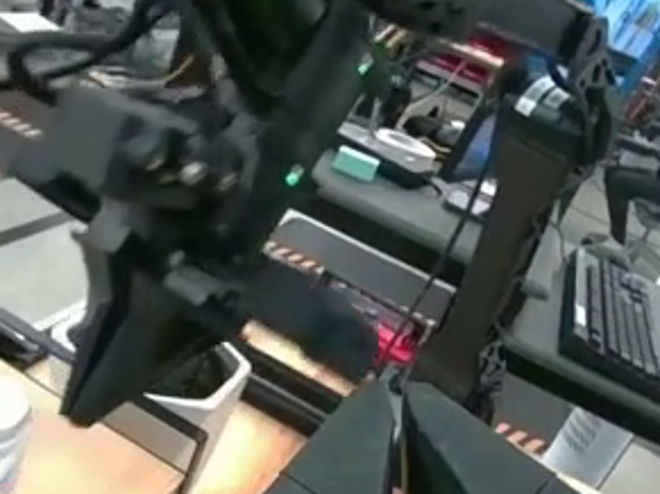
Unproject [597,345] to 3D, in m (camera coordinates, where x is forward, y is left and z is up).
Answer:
(0.972, -0.357, -0.132)

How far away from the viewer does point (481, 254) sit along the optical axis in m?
0.604

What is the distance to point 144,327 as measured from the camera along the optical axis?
30.7 centimetres

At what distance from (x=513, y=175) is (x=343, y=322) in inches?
12.99

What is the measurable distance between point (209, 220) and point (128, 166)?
4.9 cm

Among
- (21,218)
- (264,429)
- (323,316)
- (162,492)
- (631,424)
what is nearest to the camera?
(323,316)

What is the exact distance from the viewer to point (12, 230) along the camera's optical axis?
2.496m

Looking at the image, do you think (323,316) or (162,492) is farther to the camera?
(162,492)

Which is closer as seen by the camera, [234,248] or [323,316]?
[323,316]

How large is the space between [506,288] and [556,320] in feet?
1.625

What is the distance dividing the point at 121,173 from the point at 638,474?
253.5 cm

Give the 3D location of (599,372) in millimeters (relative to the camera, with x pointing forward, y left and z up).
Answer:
(956, -355, -166)

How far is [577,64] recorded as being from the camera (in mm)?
453

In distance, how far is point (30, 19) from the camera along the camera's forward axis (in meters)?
4.120

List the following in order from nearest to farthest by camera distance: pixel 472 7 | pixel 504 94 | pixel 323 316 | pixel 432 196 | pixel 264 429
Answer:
1. pixel 323 316
2. pixel 472 7
3. pixel 504 94
4. pixel 264 429
5. pixel 432 196

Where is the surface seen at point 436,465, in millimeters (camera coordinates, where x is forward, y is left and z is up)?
(80, -12, -24)

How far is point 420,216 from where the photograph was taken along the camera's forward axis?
1.012m

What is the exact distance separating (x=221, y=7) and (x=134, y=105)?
4.9cm

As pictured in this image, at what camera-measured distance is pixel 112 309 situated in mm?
307

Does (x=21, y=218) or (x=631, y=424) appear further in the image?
(x=21, y=218)

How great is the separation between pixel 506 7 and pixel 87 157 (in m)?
0.235

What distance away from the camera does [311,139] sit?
1.039 feet

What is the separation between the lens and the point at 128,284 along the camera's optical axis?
306 millimetres
